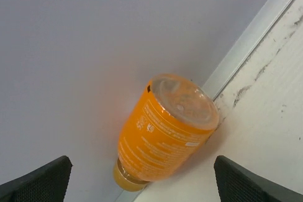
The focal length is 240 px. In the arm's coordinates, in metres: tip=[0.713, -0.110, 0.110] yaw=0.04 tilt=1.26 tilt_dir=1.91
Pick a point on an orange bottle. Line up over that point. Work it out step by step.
Orange bottle: pixel (164, 131)
Where the gripper would land: (207, 182)
Error right in the image ≈ 0.004 m
Error up in the image ≈ 0.030 m
Image right, in the arm's axes = (cos(yaw), sin(yaw)) = (cos(0.04), sin(0.04)) = (0.999, 0.040)
Image up, in the arm's axes = (-sin(yaw), cos(yaw)) = (-0.040, 0.999)
Move = error right × image right + error up × image up = 0.004 × (0.999, 0.040) + 0.030 × (-0.040, 0.999) = (0.003, 0.030) m
Target = tip + move = (0.713, -0.110) + (0.003, 0.030) = (0.716, -0.080) m
Distance to move = √(0.003² + 0.030²) = 0.030 m
Lined up before moving (within 0.02 m)? 0.030 ≥ 0.02, so no
